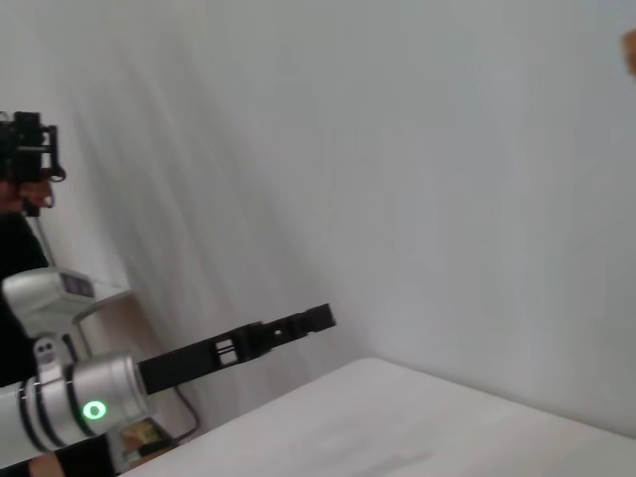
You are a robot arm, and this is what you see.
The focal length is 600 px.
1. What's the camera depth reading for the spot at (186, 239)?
130.0 cm
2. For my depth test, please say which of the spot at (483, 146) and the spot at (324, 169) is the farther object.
the spot at (324, 169)
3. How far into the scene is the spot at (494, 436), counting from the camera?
60.4 cm
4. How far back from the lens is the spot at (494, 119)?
56.1 cm
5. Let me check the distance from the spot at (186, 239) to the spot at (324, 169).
58.3 cm
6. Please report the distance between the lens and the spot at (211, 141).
105.3 cm
